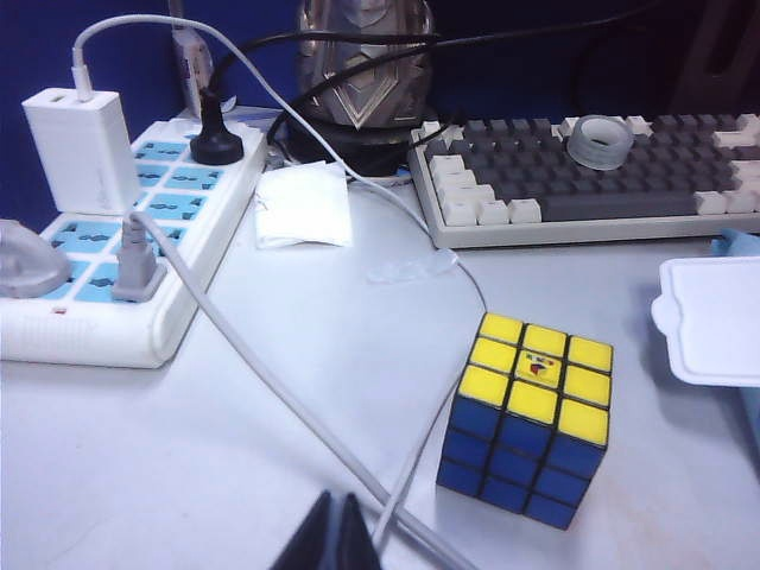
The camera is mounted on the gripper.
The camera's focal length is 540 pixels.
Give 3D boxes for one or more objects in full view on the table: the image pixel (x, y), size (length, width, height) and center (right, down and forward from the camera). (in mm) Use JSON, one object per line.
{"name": "rubik's cube", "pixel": [527, 431], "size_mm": [56, 51, 63], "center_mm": [62, 60, 231]}

